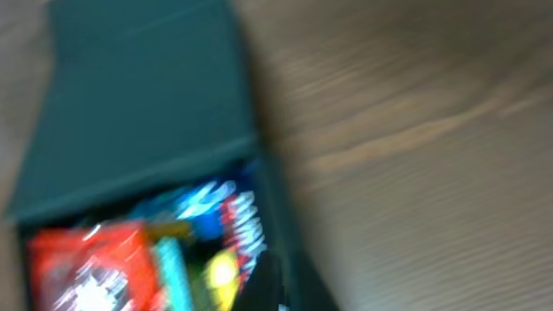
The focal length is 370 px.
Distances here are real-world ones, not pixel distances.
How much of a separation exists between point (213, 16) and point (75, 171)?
0.18m

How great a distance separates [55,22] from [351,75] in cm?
32.1

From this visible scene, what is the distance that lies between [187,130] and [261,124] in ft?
0.27

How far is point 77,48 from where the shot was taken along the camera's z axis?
0.38 m

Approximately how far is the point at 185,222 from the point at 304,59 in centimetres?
17.5

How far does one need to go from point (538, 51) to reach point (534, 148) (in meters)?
0.08

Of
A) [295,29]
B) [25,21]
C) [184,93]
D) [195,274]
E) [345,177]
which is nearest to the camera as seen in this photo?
[195,274]

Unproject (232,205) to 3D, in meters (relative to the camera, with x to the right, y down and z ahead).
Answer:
(-0.033, 0.038, 0.284)

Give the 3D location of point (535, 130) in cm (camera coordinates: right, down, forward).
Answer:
(20.5, -2.0, 28.9)

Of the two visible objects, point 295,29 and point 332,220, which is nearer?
point 332,220

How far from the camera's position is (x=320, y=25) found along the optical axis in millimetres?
336

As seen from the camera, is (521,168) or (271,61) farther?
(271,61)

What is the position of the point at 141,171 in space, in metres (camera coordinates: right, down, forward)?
(-0.094, 0.011, 0.261)

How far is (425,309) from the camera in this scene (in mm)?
289

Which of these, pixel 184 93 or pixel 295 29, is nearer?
pixel 184 93

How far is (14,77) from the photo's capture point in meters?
0.40

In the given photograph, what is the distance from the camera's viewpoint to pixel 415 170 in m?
0.30

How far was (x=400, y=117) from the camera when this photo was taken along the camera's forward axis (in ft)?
1.02

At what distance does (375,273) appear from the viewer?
30.0cm

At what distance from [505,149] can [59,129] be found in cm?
36.8

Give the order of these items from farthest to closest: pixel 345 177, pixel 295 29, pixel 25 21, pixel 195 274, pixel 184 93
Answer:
pixel 25 21 > pixel 295 29 > pixel 345 177 > pixel 184 93 > pixel 195 274

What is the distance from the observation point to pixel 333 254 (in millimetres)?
308

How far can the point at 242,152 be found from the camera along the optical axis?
25.2 cm
